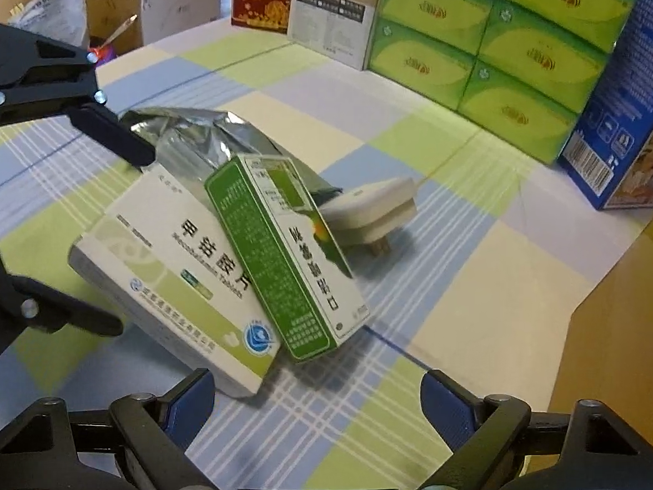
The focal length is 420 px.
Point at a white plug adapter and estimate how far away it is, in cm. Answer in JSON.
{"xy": [368, 212], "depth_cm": 25.6}
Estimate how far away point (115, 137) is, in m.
0.193
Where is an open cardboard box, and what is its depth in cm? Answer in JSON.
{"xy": [651, 315], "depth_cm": 16.1}
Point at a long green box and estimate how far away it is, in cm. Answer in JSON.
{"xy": [285, 254], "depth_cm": 21.0}
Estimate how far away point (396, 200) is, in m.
0.266
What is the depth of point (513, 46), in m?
0.359
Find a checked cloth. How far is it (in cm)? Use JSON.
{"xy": [457, 248], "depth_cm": 32.3}
